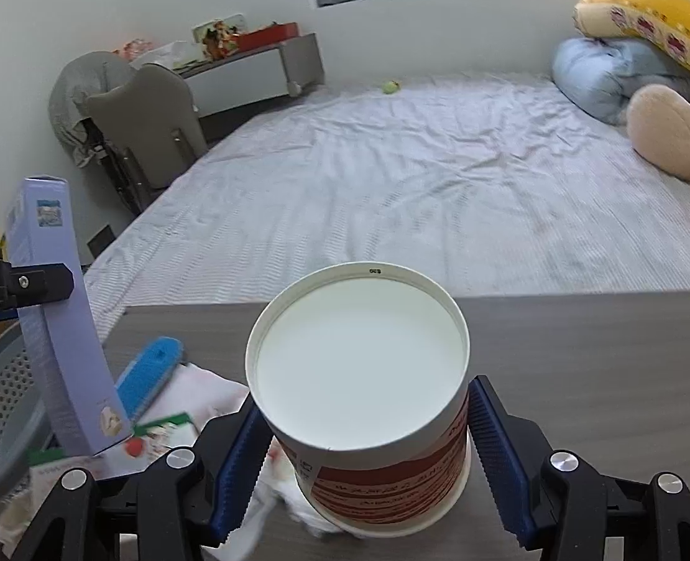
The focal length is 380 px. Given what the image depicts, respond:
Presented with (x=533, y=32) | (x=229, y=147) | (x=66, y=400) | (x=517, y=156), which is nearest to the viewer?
(x=66, y=400)

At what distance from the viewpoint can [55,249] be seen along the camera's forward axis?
16.0 centimetres

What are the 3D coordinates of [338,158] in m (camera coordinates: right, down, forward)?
(-0.017, -0.275, 0.833)

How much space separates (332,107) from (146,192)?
31.66 inches

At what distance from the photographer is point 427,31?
1.364 meters

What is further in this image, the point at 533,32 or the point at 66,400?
the point at 533,32

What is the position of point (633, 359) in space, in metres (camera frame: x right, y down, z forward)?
(0.197, 0.053, 0.204)

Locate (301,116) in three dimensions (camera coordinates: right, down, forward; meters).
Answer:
(-0.151, -0.550, 1.201)

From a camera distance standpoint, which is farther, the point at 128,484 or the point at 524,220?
the point at 524,220

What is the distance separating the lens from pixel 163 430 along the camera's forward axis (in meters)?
0.207

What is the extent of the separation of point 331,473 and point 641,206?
0.665 metres

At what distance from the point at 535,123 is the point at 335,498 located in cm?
99.5

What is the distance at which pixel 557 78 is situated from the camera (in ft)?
3.516

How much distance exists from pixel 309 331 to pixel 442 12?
1.723 m

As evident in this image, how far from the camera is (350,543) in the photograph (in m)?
0.168

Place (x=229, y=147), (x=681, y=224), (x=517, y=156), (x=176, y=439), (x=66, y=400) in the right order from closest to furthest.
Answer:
(x=66, y=400) → (x=176, y=439) → (x=681, y=224) → (x=517, y=156) → (x=229, y=147)

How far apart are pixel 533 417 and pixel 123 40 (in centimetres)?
235.4

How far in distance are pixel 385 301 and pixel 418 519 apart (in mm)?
78

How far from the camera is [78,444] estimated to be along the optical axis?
0.148 meters

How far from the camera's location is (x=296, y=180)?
2.573 feet

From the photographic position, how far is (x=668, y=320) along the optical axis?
21.6 cm

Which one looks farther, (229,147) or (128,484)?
(229,147)

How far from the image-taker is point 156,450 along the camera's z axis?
192mm
